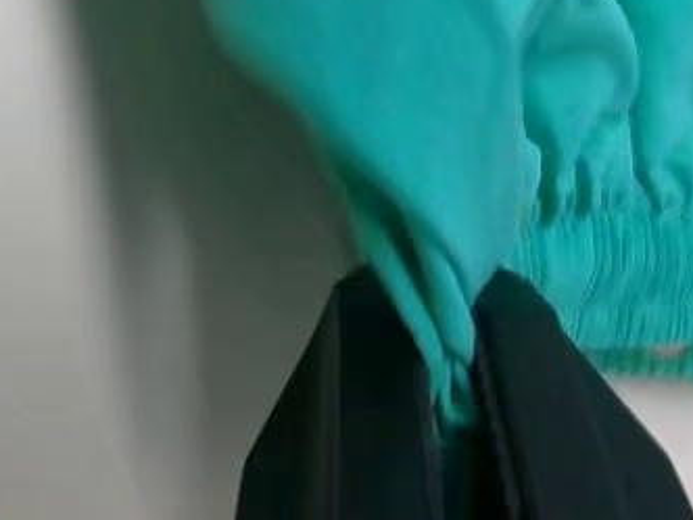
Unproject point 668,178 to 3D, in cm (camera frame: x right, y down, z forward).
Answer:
(4.5, -1.1, 11.4)

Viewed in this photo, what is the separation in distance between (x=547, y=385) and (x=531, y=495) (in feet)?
0.033

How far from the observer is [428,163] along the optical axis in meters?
0.072

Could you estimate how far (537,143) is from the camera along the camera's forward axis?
104mm

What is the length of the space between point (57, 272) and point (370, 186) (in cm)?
4.2

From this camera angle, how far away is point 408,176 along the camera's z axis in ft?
0.234

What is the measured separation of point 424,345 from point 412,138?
0.018m

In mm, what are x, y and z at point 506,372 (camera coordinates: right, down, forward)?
(13, 9, 69)

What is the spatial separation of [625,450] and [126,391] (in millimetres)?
57

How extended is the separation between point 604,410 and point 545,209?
1.66 inches

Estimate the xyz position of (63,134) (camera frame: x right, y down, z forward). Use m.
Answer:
(-0.032, -0.014, 0.093)

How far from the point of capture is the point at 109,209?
0.313 feet

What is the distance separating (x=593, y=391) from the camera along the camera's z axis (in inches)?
2.78

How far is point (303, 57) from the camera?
0.071 m

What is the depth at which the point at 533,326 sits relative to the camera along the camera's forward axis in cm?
7.2

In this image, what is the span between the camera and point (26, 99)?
0.090m

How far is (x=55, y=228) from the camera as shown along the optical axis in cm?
9.3

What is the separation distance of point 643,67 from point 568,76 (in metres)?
0.015
